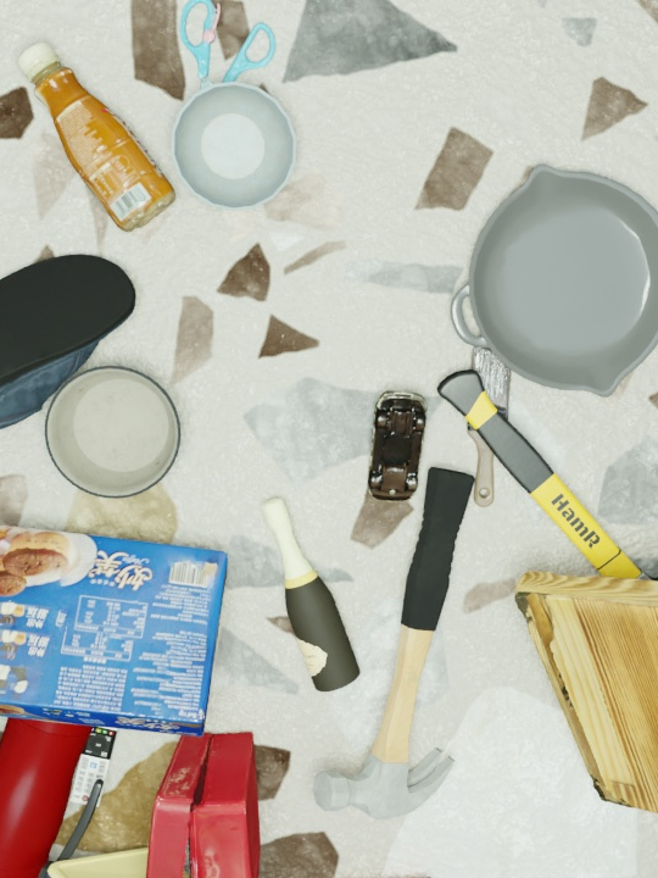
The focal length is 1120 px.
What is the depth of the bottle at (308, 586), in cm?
103.6
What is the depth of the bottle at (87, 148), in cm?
95.1
